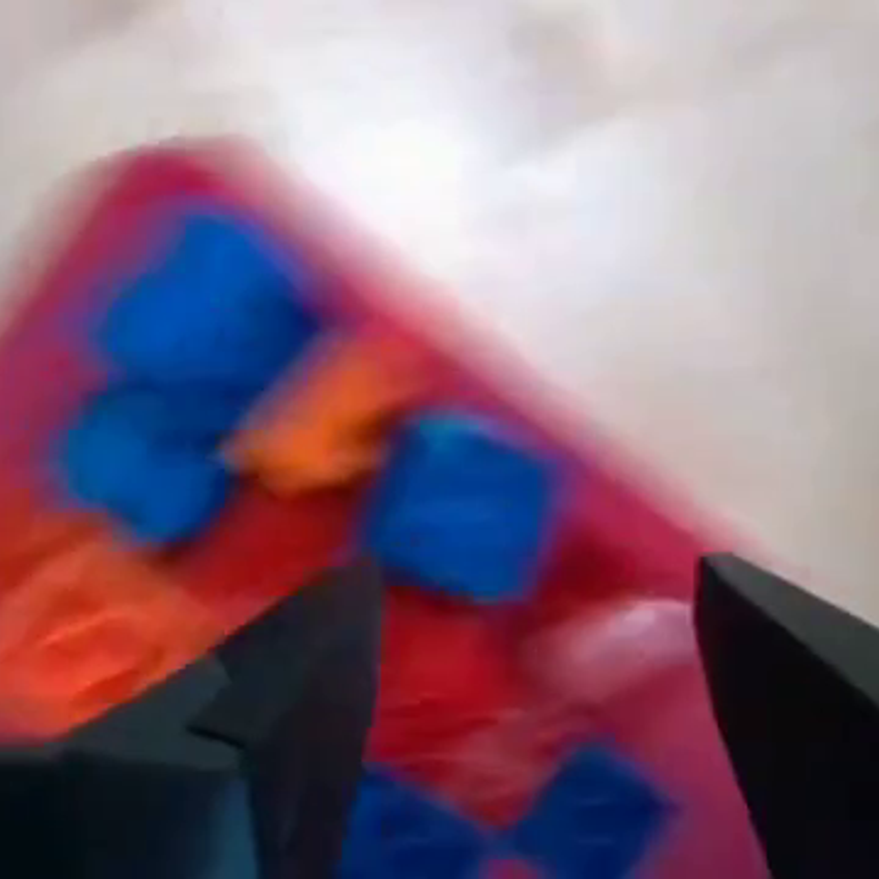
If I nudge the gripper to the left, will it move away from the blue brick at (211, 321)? No
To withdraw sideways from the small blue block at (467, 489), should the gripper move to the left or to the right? Right
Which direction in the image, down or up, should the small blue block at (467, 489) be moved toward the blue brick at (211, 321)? Up
